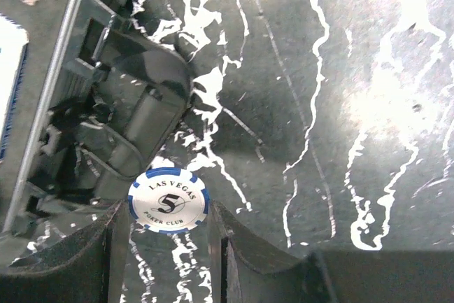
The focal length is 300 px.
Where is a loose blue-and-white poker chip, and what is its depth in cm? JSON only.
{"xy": [167, 200], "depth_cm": 14.3}
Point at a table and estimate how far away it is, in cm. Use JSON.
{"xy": [321, 140], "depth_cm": 17.0}
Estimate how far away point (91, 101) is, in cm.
20.5
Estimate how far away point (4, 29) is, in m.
0.136
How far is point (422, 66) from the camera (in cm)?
13.9
